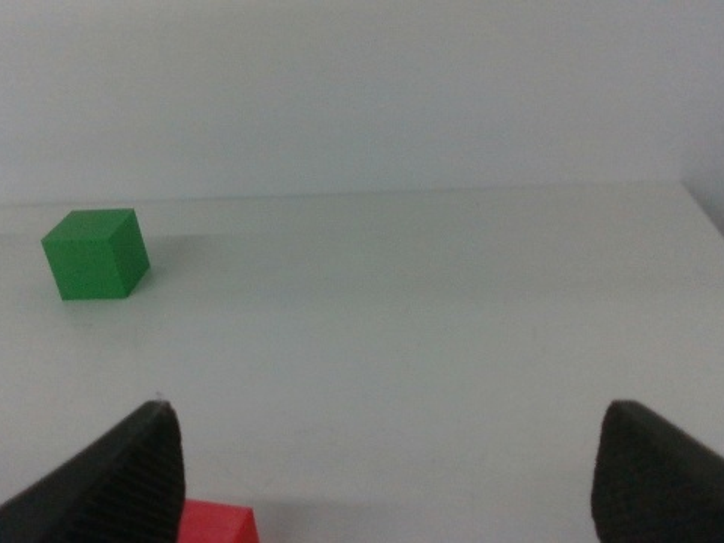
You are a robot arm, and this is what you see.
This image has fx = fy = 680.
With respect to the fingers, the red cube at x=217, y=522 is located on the left.
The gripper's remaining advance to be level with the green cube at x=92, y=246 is 353 mm.
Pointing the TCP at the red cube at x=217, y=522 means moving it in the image down.
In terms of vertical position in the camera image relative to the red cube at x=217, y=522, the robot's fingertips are further up.
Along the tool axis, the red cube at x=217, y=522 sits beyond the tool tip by 99 mm.
